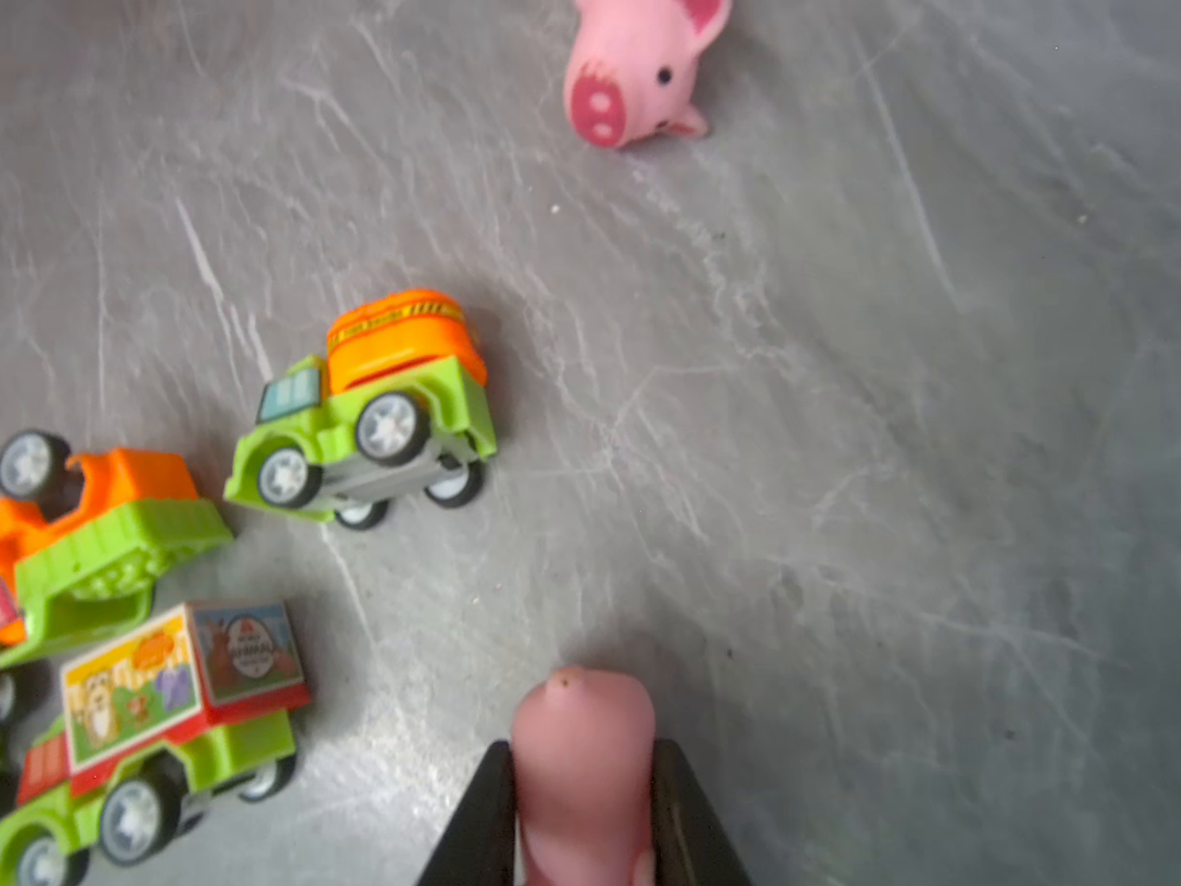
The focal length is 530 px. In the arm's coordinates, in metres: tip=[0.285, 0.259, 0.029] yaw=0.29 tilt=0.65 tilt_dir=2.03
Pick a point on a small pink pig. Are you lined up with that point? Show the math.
Small pink pig: at (582, 794)
Where the gripper would land, going straight down: (588, 770)
Offset right in the picture ≈ 0.000 m
Offset up in the picture ≈ 0.000 m
Picture right, in the arm's axes = (cos(yaw), sin(yaw)) = (cos(0.29), sin(0.29)) = (0.958, 0.286)
Picture up, in the arm's axes = (-sin(yaw), cos(yaw)) = (-0.286, 0.958)
Move = offset right × picture right + offset up × picture up = 0.000 × (0.958, 0.286) + 0.000 × (-0.286, 0.958) = (0.000, 0.000) m
New position = tip + move = (0.285, 0.259) + (0.000, 0.000) = (0.285, 0.259) m
Distance to move = √(0.000² + 0.000²) = 0.000 m
Lined up (within 0.02 m)? 0.000 < 0.02, so yes
